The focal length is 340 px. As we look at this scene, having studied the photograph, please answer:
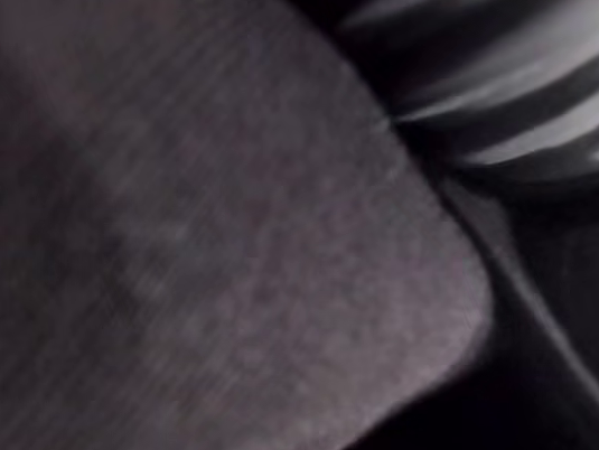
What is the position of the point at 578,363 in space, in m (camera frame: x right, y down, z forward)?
(0.049, 0.024, 0.055)

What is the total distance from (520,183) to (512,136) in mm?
15

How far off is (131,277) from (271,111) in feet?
0.104

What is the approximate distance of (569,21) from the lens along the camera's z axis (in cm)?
4.5

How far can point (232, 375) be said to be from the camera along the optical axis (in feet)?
0.159

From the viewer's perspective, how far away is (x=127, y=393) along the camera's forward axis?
4.6cm

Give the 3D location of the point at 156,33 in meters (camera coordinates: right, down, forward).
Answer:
(-0.019, -0.026, 0.051)

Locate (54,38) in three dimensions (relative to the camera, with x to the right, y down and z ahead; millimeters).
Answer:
(-31, -24, 48)

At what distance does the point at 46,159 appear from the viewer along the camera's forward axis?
0.158 feet

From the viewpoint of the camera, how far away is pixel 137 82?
0.165 ft

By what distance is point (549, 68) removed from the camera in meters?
0.050

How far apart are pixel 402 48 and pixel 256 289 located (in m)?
0.041

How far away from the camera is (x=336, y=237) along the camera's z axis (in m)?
0.056

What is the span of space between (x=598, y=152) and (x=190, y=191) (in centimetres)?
7.4

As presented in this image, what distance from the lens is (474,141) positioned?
0.205ft

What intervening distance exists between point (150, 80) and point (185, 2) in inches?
0.47

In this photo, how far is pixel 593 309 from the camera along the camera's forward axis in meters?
0.058
